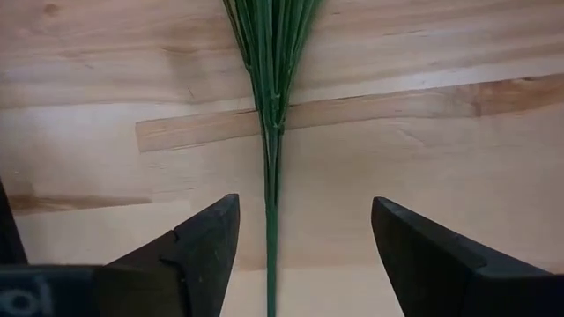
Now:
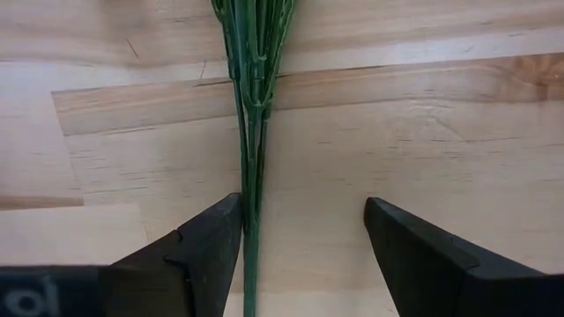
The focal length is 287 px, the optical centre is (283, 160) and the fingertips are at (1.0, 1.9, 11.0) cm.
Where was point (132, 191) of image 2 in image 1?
[186, 191]
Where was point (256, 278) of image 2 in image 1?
[277, 258]
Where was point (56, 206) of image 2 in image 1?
[130, 204]
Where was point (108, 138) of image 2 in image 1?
[172, 153]
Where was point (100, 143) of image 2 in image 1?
[165, 157]
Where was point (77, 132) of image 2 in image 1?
[149, 149]
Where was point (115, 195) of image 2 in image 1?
[173, 195]
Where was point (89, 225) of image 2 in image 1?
[153, 217]
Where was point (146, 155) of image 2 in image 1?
[198, 164]
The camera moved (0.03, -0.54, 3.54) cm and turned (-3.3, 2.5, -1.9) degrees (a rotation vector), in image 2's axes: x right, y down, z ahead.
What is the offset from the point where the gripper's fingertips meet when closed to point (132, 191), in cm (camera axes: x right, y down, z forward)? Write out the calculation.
Same point in image 1: (186, 191)
Lens distortion: small
Corrected for the turn = (186, 191) rotated by (3.3, -2.5, 1.9) degrees = (172, 171)
Parallax in x = 172 - 132 = 40 px
Pixels from centre = 172 - 283 = -111 px
Depth = (focal length * move right - pixels from centre * move ahead) / parallax = (287 * 0.03 - (-111) * 3.54) / 40 = (8.61 - (-392.94)) / 40 = 401.55 / 40 = 10.0 cm
Right of the camera = (x - centre x) * depth / focal length = (132 - 283) * 10.0 / 287 = -5.3 cm
Down from the camera = (y - centre y) * depth / focal length = (191 - 160) * 10.0 / 287 = 1.1 cm
From the fingertips = (right, down, depth) - fingertips = (-5.3, 1.1, 10.0) - (1.0, 1.9, 11.0) = (-6.3, -0.8, -1.0) cm
Would the fingertips close on that exact spot? no
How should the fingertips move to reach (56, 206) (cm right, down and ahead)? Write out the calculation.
Same point in image 1: (130, 204)
Lens distortion: small
Corrected for the turn = (130, 204) rotated by (3.3, -2.5, 1.9) degrees = (113, 183)
Parallax in x = 113 - 56 = 57 px
Pixels from centre = 113 - 283 = -170 px
Depth = (focal length * move right - pixels from centre * move ahead) / parallax = (287 * 0.03 - (-170) * 3.54) / 57 = (8.61 - (-601.8)) / 57 = 610.41 / 57 = 10.7 cm
Right of the camera = (x - centre x) * depth / focal length = (56 - 283) * 10.7 / 287 = -8.5 cm
Down from the camera = (y - centre y) * depth / focal length = (206 - 160) * 10.7 / 287 = 1.7 cm
From the fingertips = (right, down, depth) - fingertips = (-8.5, 1.7, 10.7) - (1.0, 1.9, 11.0) = (-9.5, -0.2, -0.3) cm
Would the fingertips close on that exact spot? no
